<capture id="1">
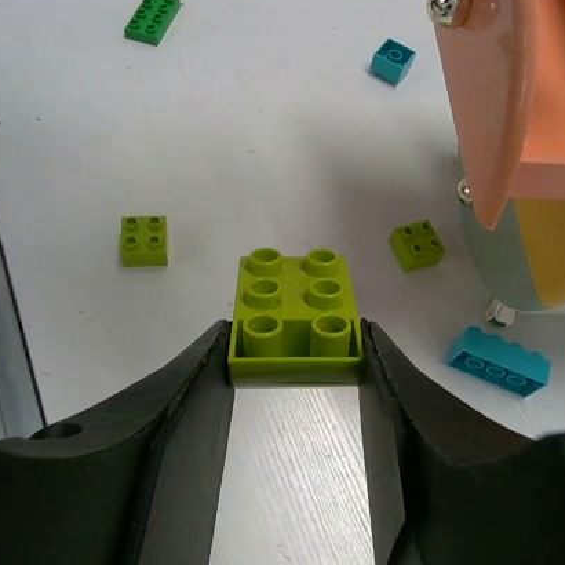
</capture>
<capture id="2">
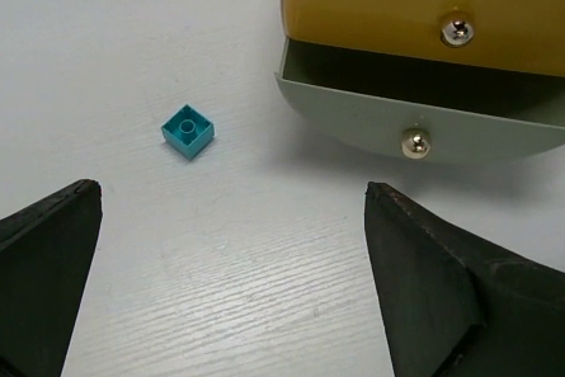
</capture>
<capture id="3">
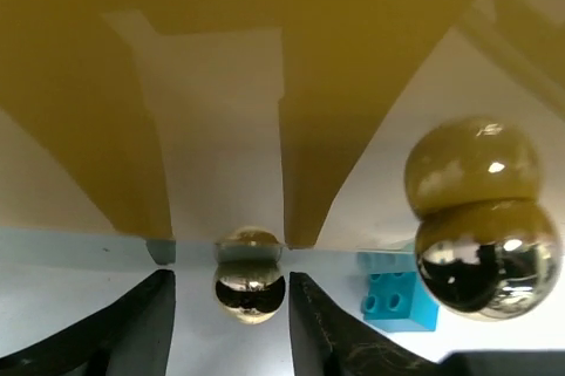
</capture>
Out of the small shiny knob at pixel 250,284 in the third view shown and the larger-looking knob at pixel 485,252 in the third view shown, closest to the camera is the larger-looking knob.
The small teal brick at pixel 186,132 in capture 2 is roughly 38 millimetres across.
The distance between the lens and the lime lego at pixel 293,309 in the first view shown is 136 millimetres.
